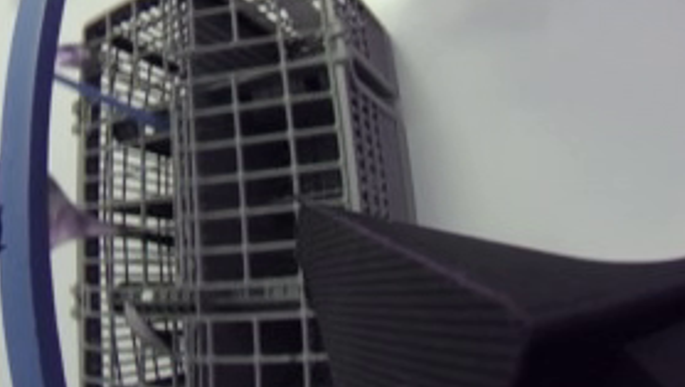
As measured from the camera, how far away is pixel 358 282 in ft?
0.27

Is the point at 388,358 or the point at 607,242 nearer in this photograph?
the point at 388,358

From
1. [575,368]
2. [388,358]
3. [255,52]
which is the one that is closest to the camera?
[575,368]

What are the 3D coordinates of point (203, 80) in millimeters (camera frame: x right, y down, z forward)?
(-62, -50, 240)

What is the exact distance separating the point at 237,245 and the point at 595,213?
0.639 ft

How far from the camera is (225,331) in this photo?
230 mm

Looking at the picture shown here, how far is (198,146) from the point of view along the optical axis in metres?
0.24

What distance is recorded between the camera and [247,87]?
0.25 metres

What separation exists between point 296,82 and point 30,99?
11.5 cm

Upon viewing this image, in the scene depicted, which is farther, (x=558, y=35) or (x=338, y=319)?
(x=558, y=35)

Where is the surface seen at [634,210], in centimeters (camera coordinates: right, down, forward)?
(16.6, 1.8, 28.4)

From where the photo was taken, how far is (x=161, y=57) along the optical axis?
0.25m

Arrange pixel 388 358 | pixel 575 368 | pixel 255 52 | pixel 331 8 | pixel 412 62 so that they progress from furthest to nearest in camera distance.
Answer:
pixel 412 62
pixel 255 52
pixel 331 8
pixel 388 358
pixel 575 368

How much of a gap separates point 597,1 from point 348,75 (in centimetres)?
18.2

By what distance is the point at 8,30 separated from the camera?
19.17 inches

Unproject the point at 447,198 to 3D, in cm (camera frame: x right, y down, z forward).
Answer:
(6.1, 0.5, 32.3)

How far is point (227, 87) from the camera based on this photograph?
9.67 inches

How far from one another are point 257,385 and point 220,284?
46 mm

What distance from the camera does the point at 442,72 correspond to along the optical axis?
13.02 inches

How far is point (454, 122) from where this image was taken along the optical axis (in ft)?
1.07

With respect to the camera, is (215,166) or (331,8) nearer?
(331,8)

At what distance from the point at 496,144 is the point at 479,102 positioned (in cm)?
2.7

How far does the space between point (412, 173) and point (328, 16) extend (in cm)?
13.3
